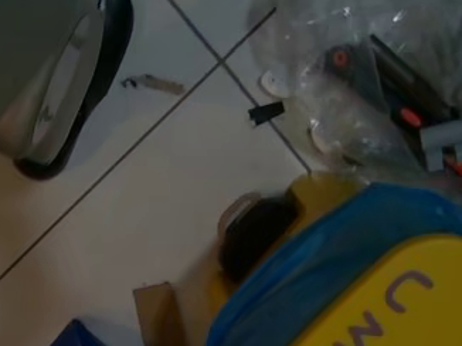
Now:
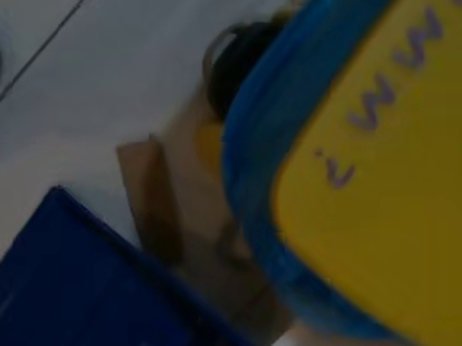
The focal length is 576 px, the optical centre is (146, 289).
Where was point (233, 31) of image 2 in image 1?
[250, 199]
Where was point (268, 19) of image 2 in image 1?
[282, 193]
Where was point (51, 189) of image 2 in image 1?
[72, 321]
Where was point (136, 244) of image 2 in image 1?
out of view
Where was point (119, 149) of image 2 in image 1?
[136, 292]
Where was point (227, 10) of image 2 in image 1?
[244, 182]
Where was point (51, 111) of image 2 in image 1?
[78, 257]
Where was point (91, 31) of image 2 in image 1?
[117, 195]
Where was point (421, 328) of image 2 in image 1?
out of view
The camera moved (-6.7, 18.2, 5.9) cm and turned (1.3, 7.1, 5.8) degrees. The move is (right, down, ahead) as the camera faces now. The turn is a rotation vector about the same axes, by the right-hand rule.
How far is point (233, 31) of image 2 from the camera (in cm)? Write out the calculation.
Match in image 1: (250, 199)
Lens distortion: small
With the camera's turn undone = (250, 199) rotated by (-1.3, -7.1, -5.8) degrees = (169, 207)
Disparity in y = 207 − 31 = 176 px
Pixels from centre = 207 − 289 = -82 px
Depth = (focal length × move down − pixels from centre × move ahead) ÷ disparity = (576 × 18.2 − (-82) × 5.9) ÷ 176 = (10483.2 − (-483.8)) ÷ 176 = 10967 ÷ 176 = 62.3 cm
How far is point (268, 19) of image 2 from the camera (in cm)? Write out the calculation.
Match in image 1: (282, 193)
Lens distortion: small
With the camera's turn undone = (282, 193) rotated by (-1.3, -7.1, -5.8) degrees = (199, 199)
Disparity in y = 199 − 19 = 180 px
Pixels from centre = 199 − 289 = -90 px
Depth = (focal length × move down − pixels from centre × move ahead) ÷ disparity = (576 × 18.2 − (-90) × 5.9) ÷ 180 = (10483.2 − (-531)) ÷ 180 = 11014.2 ÷ 180 = 61.2 cm
